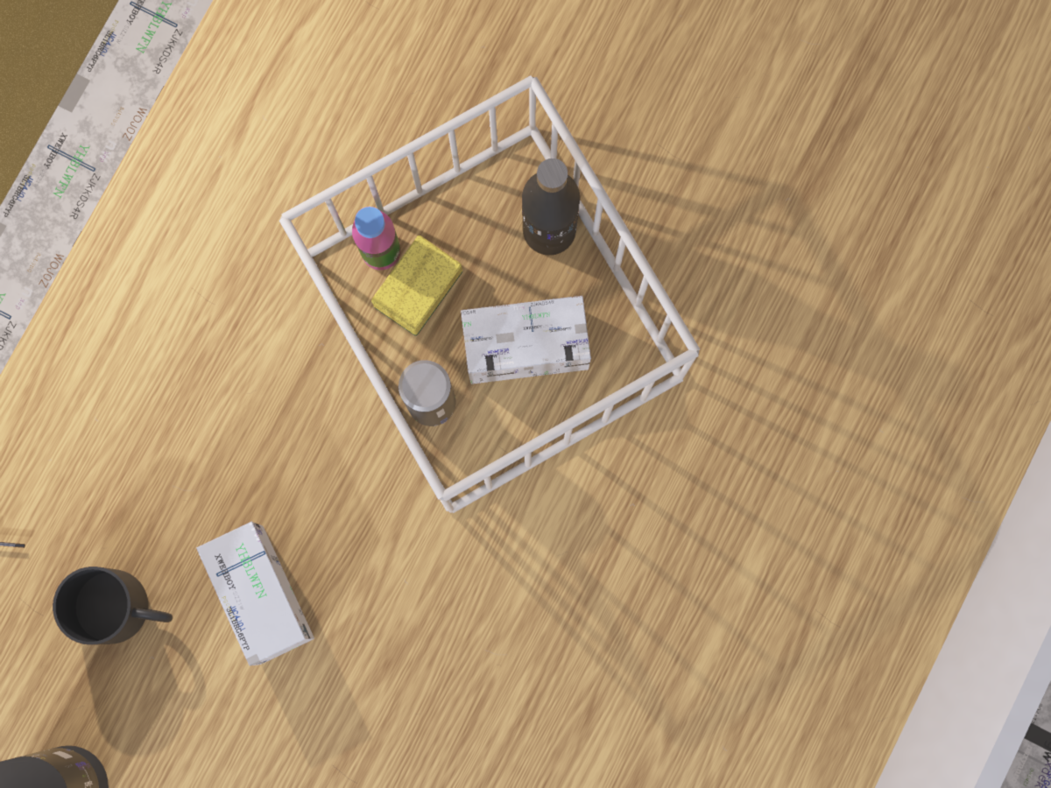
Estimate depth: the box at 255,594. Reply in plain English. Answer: Looks like 1.74 m.
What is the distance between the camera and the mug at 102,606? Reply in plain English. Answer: Roughly 1.81 m from the viewpoint.
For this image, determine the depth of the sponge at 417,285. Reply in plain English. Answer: Maybe 1.82 m.
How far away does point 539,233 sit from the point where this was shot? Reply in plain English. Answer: About 1.77 m.
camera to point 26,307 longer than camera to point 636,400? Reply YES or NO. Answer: YES
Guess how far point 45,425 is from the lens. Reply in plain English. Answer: Point 45,425 sits about 1.84 m away.
